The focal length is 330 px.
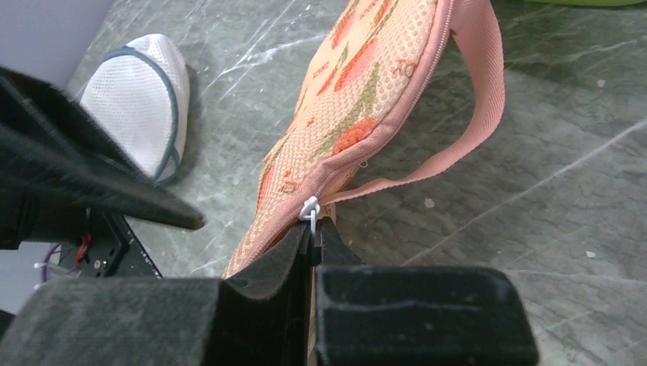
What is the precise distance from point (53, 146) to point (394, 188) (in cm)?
20.6

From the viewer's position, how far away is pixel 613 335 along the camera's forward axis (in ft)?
0.592

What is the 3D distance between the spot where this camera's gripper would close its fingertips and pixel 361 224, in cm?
11.8

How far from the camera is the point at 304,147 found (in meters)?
0.156

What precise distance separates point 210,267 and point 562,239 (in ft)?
0.960

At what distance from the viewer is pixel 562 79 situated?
0.717 feet

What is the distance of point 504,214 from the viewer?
0.217 metres

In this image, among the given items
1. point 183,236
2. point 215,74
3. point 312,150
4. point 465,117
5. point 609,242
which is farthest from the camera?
point 215,74

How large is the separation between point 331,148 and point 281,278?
0.256 feet

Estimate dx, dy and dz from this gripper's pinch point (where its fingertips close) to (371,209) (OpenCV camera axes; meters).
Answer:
(0.038, 0.003, 0.111)

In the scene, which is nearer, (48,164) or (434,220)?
(48,164)

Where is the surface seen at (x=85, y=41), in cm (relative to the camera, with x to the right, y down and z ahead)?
(-41.7, -23.9, 55.8)

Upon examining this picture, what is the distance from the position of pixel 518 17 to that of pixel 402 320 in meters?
0.282

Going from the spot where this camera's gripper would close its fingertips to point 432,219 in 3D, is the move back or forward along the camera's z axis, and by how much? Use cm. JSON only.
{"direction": "forward", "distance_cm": 8.9}

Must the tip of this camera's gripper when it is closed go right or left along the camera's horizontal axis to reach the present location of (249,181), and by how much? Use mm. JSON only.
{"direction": "left", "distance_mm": 73}

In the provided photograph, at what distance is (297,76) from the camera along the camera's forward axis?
12.88 inches

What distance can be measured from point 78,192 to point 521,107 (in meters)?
0.251

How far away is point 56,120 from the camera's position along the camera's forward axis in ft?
0.406

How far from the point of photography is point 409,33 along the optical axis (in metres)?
0.145

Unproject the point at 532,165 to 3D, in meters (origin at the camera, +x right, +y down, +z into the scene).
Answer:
(0.133, -0.011, 0.216)

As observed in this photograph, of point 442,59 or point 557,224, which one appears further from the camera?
point 442,59

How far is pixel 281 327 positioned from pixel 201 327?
0.082ft

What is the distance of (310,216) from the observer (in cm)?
12.9

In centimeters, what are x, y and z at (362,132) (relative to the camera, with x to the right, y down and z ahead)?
(1.4, -2.1, 14.0)

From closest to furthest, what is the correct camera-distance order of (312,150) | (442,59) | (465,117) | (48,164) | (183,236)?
(48,164) < (312,150) < (465,117) < (442,59) < (183,236)

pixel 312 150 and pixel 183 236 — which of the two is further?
pixel 183 236

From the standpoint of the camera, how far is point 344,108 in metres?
0.157
